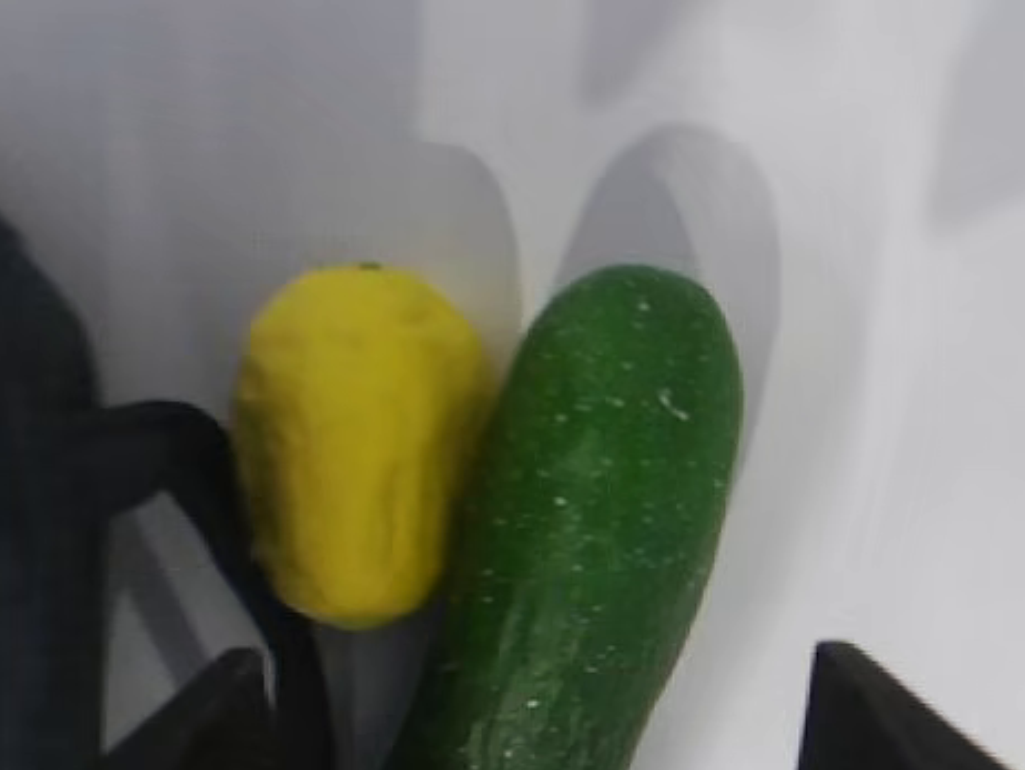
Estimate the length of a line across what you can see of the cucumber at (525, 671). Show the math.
Physical size ~ 4.1 cm
Edge pixels: (436, 642), (649, 713)
Size in the image = sqrt((649 - 436)**2 + (713 - 642)**2) = 225 px
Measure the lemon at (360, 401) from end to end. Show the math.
Physical size ~ 6.6 cm
Edge pixels: (299, 610), (399, 272)
Size in the image = sqrt((399 - 299)**2 + (610 - 272)**2) = 352 px
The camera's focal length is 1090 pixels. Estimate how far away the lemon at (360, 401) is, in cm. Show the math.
Distance = focal length * physical size / size in the image = 1090 * 6.6 / 352 = 20.4 cm
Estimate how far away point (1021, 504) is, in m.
0.19
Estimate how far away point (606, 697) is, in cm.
19.0
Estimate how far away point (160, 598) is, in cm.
28.6
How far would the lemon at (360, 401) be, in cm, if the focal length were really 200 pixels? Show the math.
Distance = focal length * physical size / size in the image = 200 * 6.6 / 352 = 3.8 cm
